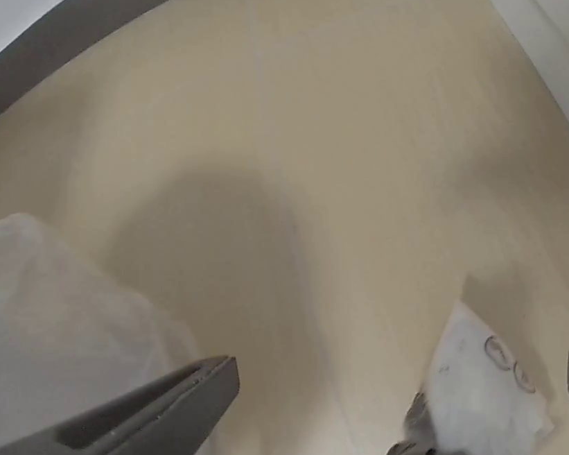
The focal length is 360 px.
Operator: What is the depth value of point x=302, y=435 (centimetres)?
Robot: 27.7 centimeters
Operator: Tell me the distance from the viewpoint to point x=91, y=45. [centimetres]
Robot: 54.6 centimeters
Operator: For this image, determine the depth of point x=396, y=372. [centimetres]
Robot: 25.7 centimeters
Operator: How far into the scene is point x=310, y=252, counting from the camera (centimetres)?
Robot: 30.8 centimeters
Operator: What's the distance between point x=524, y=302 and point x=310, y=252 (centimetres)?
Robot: 17.8 centimeters
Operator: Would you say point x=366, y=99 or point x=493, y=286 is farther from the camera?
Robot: Point x=366, y=99
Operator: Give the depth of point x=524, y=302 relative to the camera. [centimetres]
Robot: 22.8 centimeters
